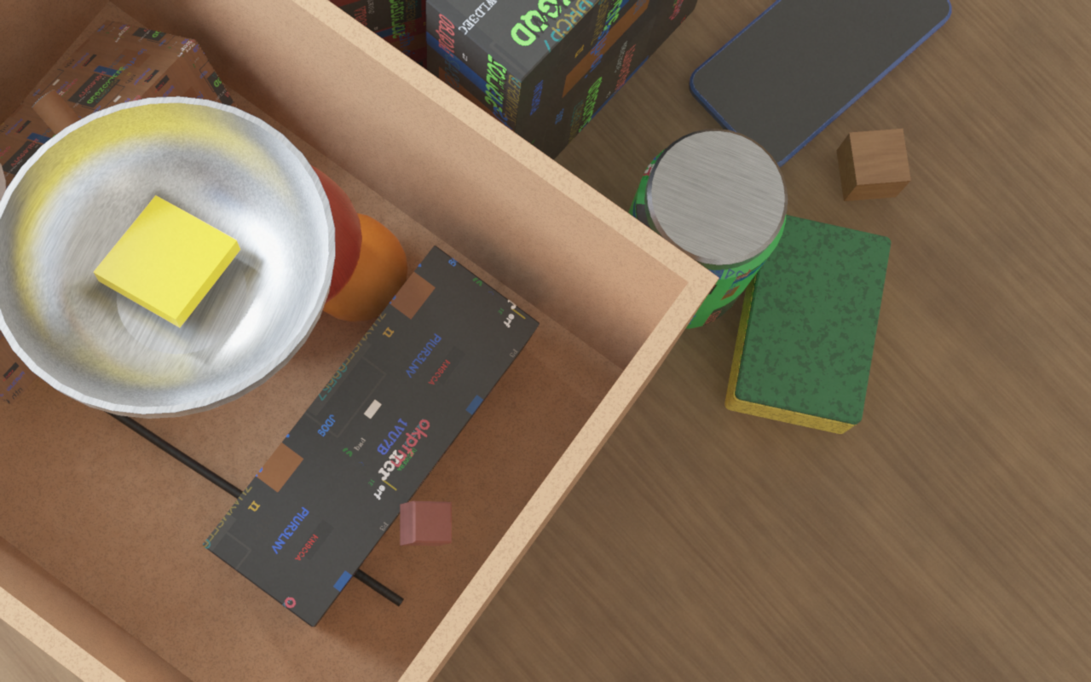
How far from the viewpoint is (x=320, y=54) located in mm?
788

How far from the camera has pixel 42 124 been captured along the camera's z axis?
2.815ft

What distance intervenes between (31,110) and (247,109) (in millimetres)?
134

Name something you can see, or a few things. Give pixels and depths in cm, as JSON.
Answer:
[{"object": "jar", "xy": [715, 209], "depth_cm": 82.2}]

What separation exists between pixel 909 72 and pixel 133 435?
1.663 feet

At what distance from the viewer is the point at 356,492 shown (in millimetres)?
837

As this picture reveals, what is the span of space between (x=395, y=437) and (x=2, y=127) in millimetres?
268

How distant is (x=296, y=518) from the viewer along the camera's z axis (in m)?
0.831

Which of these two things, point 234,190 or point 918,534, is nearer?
point 234,190

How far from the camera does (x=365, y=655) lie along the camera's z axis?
0.897 m

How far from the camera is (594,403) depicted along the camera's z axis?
3.069ft

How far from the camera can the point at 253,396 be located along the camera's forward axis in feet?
3.030

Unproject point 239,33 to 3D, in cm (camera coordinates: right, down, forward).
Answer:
(-15.8, -15.9, 84.8)

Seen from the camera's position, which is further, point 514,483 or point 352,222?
point 514,483

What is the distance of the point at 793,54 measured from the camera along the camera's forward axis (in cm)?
98.4

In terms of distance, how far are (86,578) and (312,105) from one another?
28.6 centimetres

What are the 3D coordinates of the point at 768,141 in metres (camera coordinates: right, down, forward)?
(0.132, -0.119, 0.971)

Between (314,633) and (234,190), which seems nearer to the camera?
(234,190)
